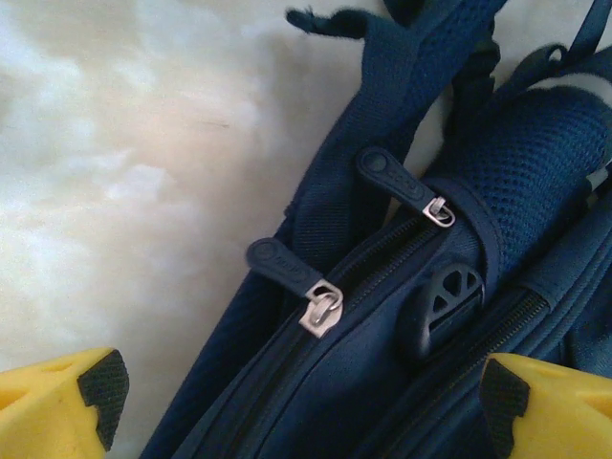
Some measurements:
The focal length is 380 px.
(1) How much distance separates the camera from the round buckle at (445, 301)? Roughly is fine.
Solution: Around 12cm.
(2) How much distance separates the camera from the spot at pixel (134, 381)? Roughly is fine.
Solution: Around 16cm.
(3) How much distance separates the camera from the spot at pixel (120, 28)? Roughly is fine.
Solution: Around 13cm.
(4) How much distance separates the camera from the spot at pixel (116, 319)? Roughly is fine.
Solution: Around 15cm.
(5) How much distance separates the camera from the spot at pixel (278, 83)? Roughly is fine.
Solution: Around 16cm.
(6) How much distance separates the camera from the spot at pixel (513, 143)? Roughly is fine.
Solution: Around 13cm.
